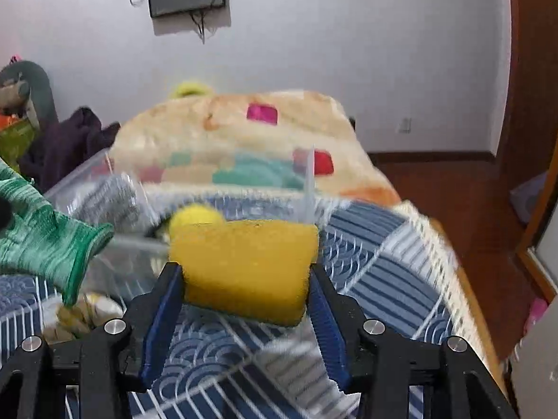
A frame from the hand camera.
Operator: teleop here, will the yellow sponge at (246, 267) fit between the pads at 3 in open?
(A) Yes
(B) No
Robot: (A) Yes
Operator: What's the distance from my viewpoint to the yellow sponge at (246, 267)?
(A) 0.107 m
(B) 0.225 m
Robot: (A) 0.107 m
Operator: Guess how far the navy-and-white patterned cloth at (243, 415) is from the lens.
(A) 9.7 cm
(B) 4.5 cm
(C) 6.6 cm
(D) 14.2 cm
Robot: (D) 14.2 cm
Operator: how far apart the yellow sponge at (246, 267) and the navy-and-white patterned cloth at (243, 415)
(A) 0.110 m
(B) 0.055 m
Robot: (A) 0.110 m
